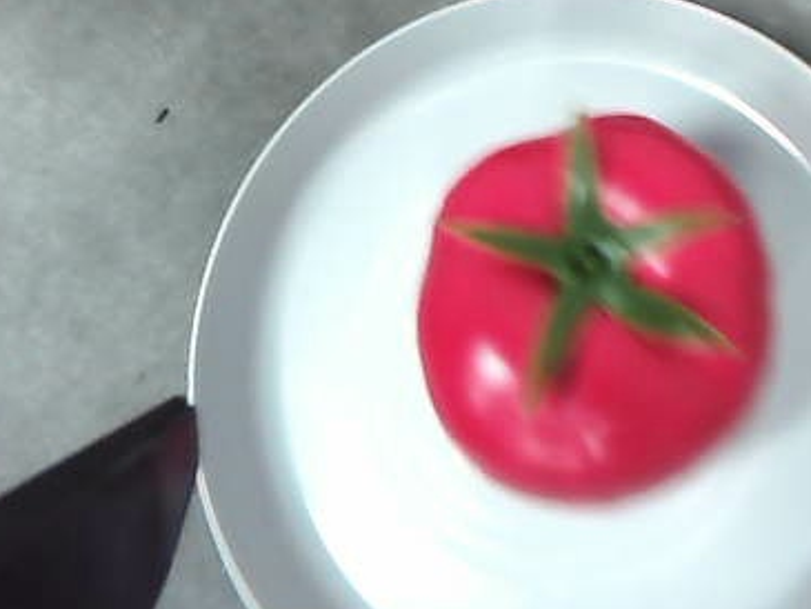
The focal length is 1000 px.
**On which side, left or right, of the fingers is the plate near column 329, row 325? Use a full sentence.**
In this image, the plate near column 329, row 325 sits on the gripper's left.

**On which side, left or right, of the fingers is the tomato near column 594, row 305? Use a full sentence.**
In this image, the tomato near column 594, row 305 sits on the gripper's right.

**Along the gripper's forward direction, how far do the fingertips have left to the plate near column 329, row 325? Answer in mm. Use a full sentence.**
The remaining forward travel before the fingers are even with the plate near column 329, row 325 is 132 millimetres.

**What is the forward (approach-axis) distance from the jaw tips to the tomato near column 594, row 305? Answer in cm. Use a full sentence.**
The tomato near column 594, row 305 lies ahead of the gripper tips, along the gripper axis, by 7 centimetres.

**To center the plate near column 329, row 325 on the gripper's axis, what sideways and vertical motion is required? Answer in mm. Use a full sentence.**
The gripper should go 52 millimetres to the left and 60 millimetres down.

